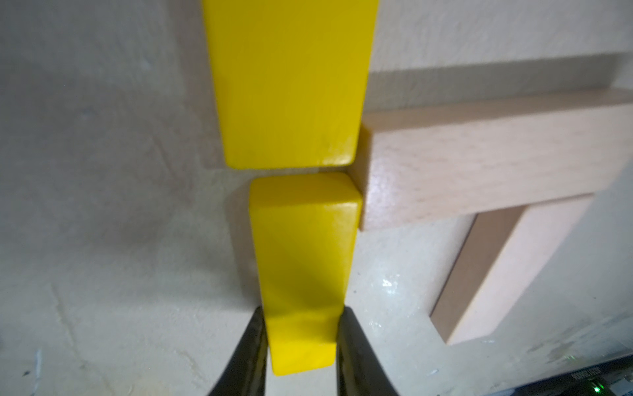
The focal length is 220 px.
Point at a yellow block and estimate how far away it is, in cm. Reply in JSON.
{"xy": [304, 209], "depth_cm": 6.1}
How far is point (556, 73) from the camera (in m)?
0.066
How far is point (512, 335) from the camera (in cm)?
17.9
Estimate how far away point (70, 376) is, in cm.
10.1
